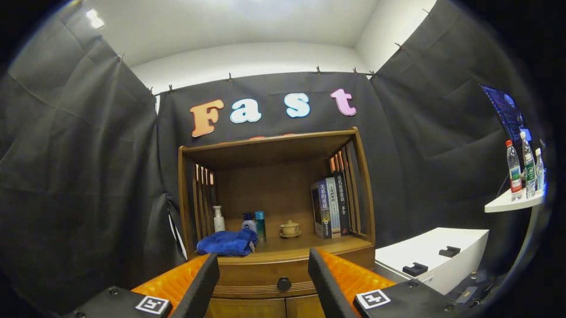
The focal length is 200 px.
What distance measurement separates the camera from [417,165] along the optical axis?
139.0 cm

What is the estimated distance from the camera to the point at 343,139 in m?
0.69

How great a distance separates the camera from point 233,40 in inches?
86.27

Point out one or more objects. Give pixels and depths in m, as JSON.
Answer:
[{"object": "closed drawer", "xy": [264, 283], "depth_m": 0.473}]

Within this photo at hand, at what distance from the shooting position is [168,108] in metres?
1.61

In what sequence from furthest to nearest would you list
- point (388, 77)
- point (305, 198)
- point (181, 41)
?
point (181, 41) → point (388, 77) → point (305, 198)

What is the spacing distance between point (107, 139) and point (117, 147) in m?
0.11

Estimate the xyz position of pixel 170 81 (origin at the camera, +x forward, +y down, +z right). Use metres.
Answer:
(1.877, -1.105, -1.290)

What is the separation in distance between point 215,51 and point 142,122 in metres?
1.59

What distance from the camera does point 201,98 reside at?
5.651 ft

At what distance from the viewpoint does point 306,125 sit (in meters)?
1.67

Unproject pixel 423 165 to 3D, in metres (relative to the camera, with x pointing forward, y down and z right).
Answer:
(1.330, 0.028, 1.189)

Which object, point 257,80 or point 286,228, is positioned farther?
point 257,80

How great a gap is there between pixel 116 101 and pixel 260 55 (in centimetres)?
178.9

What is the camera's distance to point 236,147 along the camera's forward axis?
2.119ft

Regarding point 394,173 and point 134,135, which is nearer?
point 134,135

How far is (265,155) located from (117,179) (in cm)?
91.3

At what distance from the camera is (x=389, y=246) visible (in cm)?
75.3
